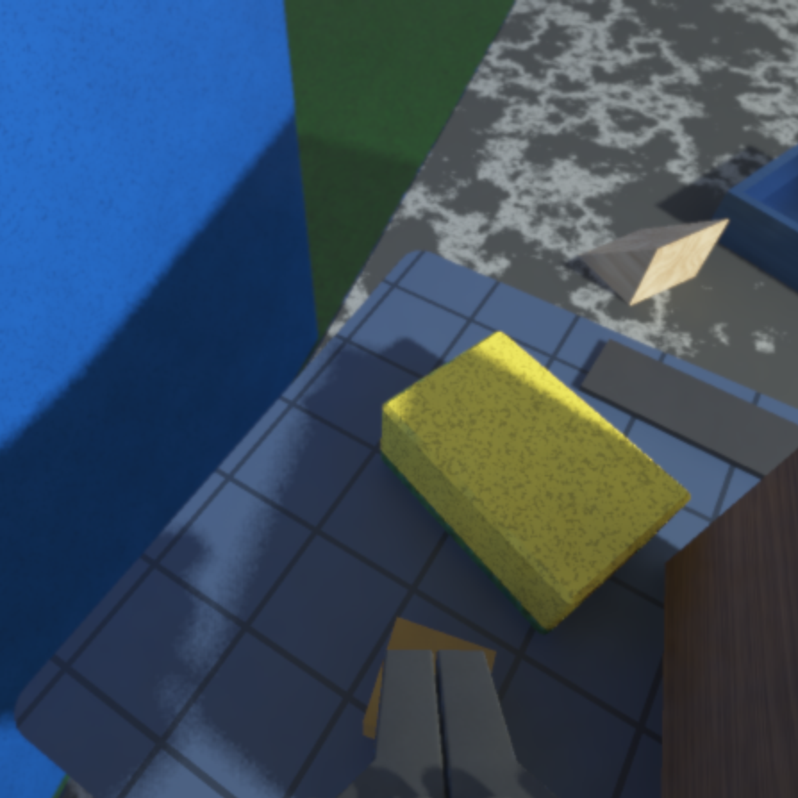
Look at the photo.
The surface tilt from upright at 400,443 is 1 deg.
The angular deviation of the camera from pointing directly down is 35 deg.
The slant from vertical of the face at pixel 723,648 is 0 deg.
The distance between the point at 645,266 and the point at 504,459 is 13.5 centimetres.
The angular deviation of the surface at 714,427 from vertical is 90 deg.
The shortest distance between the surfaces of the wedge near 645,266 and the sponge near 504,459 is 8.9 centimetres.
